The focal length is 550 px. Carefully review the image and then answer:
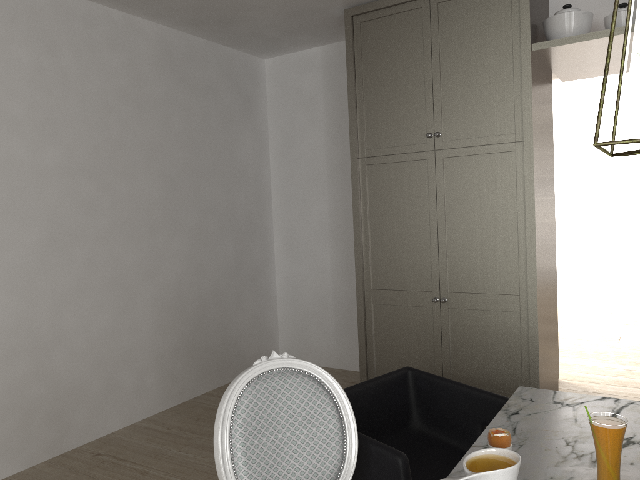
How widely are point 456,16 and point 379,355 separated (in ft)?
6.48

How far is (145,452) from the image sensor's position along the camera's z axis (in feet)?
9.22

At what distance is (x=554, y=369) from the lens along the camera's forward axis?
3.19 m

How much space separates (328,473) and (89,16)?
2738 millimetres

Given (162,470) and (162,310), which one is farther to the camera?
(162,310)

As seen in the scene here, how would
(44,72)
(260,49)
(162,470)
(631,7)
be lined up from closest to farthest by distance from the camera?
1. (631,7)
2. (162,470)
3. (44,72)
4. (260,49)

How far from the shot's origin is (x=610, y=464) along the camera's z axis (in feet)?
3.51

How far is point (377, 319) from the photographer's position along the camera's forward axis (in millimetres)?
3358

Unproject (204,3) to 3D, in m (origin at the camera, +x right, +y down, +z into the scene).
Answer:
(-0.65, -1.33, 3.11)

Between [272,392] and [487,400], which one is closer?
[272,392]

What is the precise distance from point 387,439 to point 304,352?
7.91 feet

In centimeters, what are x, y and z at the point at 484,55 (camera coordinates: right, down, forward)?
(87, -97, 291)

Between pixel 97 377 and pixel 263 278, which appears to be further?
pixel 263 278

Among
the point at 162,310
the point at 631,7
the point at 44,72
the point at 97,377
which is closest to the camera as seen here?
the point at 631,7

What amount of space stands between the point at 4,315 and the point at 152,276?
89cm

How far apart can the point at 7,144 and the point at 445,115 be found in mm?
2221

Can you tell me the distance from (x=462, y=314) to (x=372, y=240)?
0.67 metres

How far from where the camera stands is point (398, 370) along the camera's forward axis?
6.57 ft

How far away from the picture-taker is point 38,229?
274 cm

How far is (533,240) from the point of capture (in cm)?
282

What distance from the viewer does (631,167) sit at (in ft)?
24.8

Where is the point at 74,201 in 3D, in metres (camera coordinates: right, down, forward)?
(-1.29, -0.20, 2.91)

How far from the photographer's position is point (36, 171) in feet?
8.99
